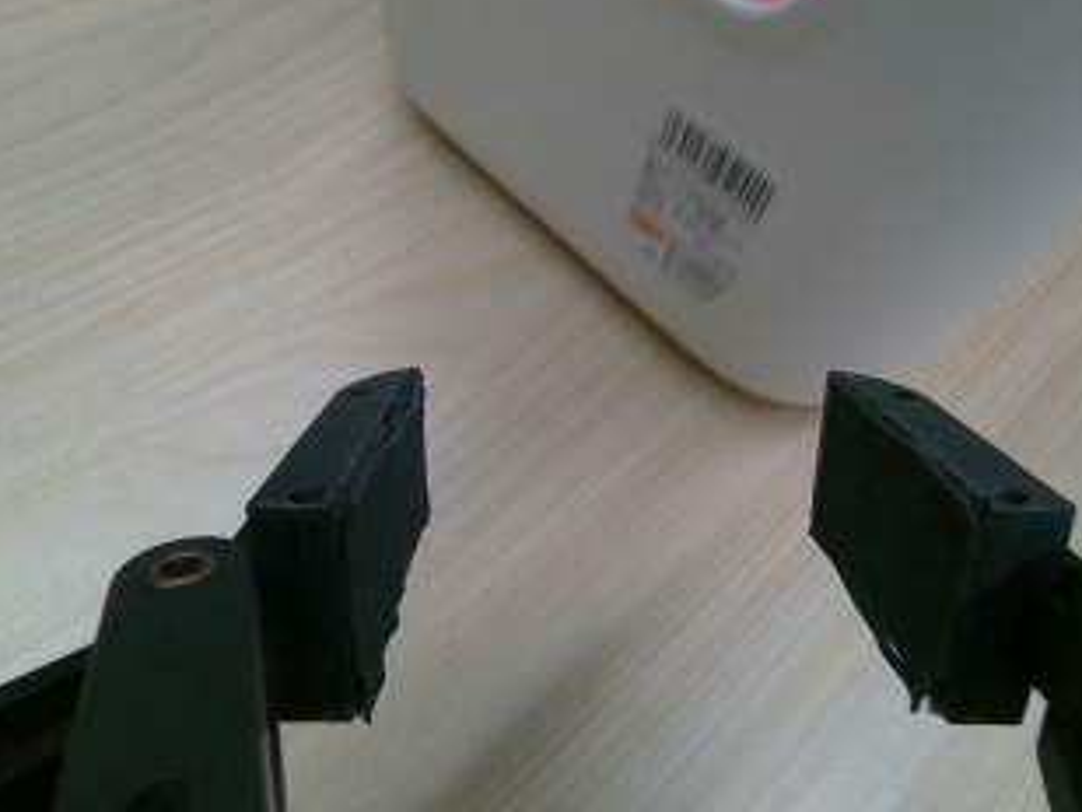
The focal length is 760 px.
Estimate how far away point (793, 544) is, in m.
0.163
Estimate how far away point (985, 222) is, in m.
0.124
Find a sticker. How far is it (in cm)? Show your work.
Position in the image: (702, 197)
Edge pixels: (642, 175), (747, 245)
Size in pixels = sqrt((747 - 642)**2 + (245 - 175)**2) = 126 px
True size ~ 2.5 cm
Depth = focal length * true size / size in pixels = 760 * 2.5 / 126 = 15.1 cm
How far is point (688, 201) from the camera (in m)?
0.143
